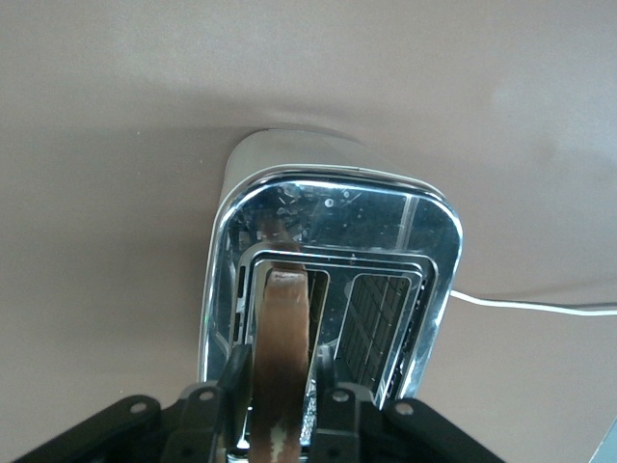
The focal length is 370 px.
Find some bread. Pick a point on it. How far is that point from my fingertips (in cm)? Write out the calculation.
Where the fingertips would meet: at (286, 368), depth ~ 16.4 cm
Bread: at (281, 358), depth ~ 13.7 cm
Forward = object depth - fingertip depth = 13.7 - 16.4 = -2.7 cm
Right of the fingertips ~ 0.0 cm
Down from the fingertips ~ -1.4 cm
Distance = sqrt(forward**2 + right**2 + down**2) = sqrt((-2.7)**2 + 0.0**2 + (-1.4)**2) = 3.0 cm
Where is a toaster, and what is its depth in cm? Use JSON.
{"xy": [424, 290], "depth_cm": 23.5}
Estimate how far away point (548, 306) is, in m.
0.50
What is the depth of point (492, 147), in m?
0.40
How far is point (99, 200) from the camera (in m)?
0.36
